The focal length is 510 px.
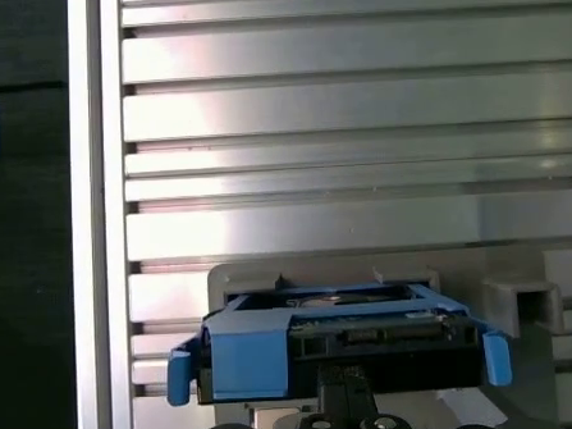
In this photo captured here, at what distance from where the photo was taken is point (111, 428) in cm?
34.3

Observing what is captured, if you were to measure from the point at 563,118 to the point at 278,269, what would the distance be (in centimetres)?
21.4

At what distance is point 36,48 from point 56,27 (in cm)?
6.9

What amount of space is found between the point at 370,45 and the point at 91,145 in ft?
0.652

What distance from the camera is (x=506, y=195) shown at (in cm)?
32.5

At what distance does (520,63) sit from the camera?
32.6 cm

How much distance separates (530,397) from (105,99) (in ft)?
1.114

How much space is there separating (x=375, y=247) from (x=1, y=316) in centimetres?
112.5

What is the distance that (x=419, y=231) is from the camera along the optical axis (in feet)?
1.076

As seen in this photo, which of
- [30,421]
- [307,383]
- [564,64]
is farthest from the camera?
[30,421]

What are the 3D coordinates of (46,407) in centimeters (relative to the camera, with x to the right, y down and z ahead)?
(-53.0, 42.8, 117.0)

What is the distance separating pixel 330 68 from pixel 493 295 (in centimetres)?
17.8

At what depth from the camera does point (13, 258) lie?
46.78 inches

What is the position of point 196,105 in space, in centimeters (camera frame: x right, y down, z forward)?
(-6.0, -7.3, 34.0)

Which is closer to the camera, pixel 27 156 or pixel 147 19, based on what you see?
pixel 147 19

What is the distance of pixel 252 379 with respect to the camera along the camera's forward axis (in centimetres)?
17.5

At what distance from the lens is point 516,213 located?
0.324 m

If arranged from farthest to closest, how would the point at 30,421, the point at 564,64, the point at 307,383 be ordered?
the point at 30,421 → the point at 564,64 → the point at 307,383

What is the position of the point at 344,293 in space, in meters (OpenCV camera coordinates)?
(0.034, 0.045, 0.290)

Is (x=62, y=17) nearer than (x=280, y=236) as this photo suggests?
No

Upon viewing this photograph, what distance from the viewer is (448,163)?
328 mm

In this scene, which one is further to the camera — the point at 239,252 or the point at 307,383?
the point at 239,252

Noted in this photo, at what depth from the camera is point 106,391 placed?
342 millimetres
